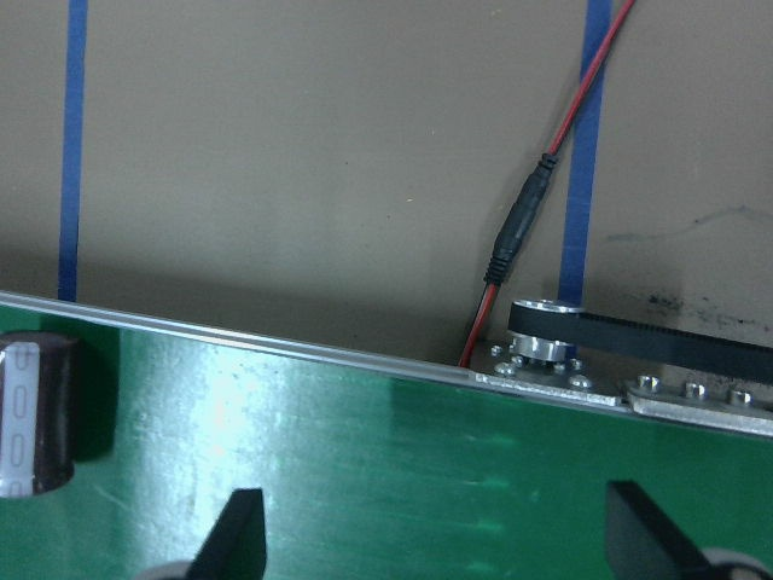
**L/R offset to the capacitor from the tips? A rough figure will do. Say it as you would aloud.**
left by fourteen centimetres

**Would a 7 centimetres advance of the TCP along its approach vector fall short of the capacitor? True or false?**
false

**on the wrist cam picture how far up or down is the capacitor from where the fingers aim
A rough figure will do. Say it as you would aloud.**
up by one centimetre

